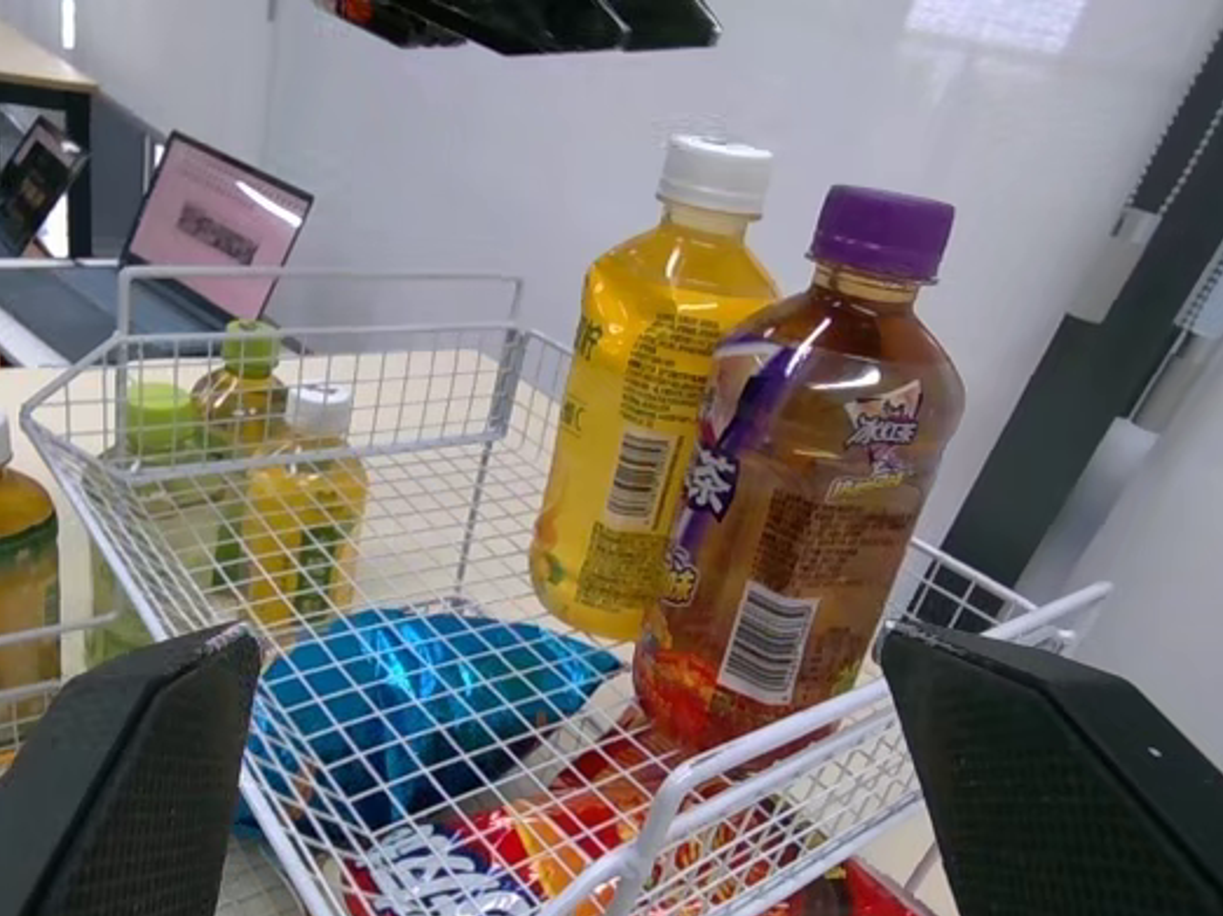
[INFO] the laptop at (212, 200) observed depth: 127.4 centimetres
[INFO] length estimate for the white cap at (706, 174): 2.9 centimetres
[INFO] the yellow bottle at (675, 286) range from camera: 25.8 centimetres
[INFO] the white cap at (706, 174) observed depth: 25.2 centimetres
